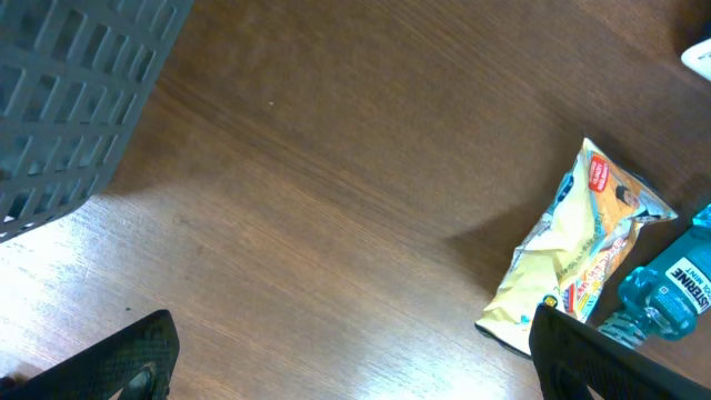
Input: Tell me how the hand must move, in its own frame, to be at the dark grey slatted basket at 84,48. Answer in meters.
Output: Left by 0.150 m, up by 0.061 m, forward by 0.144 m
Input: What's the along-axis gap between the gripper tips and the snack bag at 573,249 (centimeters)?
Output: 19.9 cm
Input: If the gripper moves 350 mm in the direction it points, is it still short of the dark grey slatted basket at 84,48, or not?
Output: No
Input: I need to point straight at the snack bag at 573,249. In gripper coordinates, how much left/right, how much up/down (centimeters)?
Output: Right by 19.5 cm, down by 10.8 cm
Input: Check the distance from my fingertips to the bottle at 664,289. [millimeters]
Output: 380 mm
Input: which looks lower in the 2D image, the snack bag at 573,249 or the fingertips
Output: The fingertips
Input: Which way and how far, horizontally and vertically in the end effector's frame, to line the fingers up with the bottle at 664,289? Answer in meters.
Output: Right by 0.290 m, down by 0.150 m
